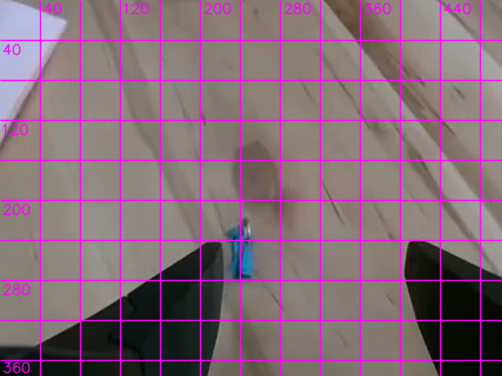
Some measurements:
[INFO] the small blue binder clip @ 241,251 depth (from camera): 0.142 m
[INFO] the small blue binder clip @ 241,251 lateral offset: left 0.024 m
